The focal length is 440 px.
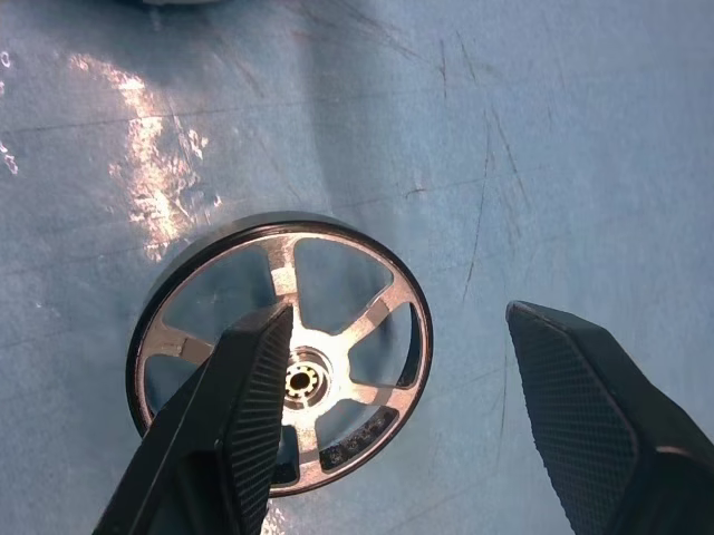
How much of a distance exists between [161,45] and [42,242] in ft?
0.234

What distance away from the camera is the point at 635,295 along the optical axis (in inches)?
9.39

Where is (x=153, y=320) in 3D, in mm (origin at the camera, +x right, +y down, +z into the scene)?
(-56, 15, 123)

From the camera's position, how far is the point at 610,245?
0.229m

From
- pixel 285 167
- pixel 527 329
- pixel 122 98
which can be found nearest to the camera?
pixel 527 329

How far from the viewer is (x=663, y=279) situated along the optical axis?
0.248 m

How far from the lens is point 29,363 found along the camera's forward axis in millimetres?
128

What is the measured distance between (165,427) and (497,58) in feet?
0.650

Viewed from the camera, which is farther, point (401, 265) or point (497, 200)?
point (497, 200)

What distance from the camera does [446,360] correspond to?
0.621 ft

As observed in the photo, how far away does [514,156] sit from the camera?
7.92 inches

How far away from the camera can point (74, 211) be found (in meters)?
0.131

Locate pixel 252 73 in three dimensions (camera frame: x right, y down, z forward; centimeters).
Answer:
(-3.4, -6.7, 15.1)

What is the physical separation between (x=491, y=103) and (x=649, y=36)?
0.122 m

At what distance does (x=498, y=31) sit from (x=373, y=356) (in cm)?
15.3

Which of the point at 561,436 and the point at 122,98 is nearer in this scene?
the point at 561,436

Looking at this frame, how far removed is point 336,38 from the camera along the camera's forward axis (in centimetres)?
16.3

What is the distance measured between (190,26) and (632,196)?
0.228 meters

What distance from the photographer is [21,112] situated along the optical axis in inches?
4.90

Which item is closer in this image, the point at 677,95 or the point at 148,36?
the point at 148,36

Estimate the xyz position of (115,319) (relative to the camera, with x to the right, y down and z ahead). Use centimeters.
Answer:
(-7.4, 1.6, 13.6)

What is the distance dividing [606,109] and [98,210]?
23.7cm

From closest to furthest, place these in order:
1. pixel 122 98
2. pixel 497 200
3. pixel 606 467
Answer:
pixel 606 467 → pixel 122 98 → pixel 497 200
